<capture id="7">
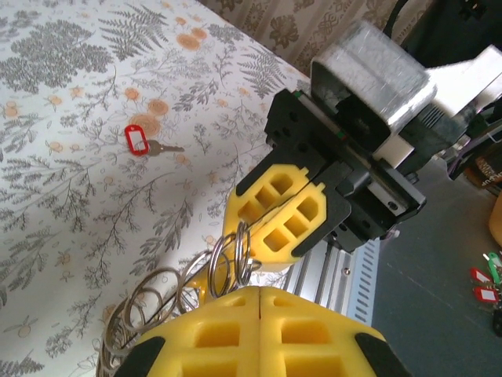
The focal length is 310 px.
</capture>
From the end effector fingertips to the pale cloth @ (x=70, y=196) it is 11.7 inches.
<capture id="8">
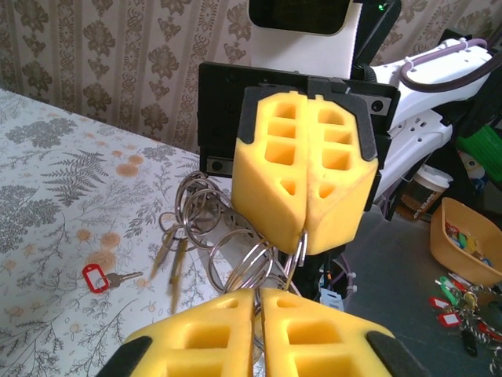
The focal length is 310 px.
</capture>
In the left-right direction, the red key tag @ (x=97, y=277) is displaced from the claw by 8.4 inches left.
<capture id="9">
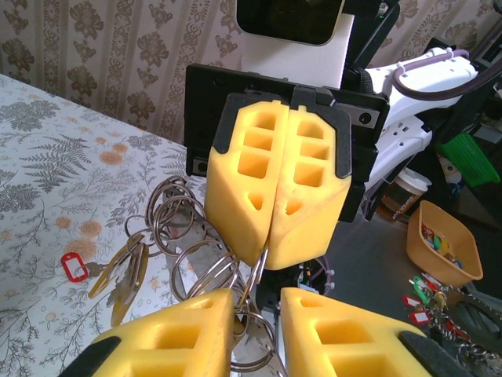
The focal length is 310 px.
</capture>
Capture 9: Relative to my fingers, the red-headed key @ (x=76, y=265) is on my left.
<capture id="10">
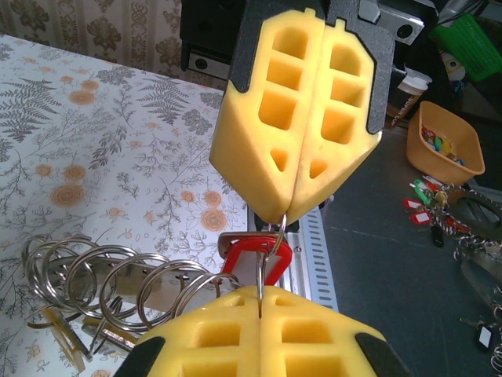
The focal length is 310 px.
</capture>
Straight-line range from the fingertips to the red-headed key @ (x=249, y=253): 0.7 inches.
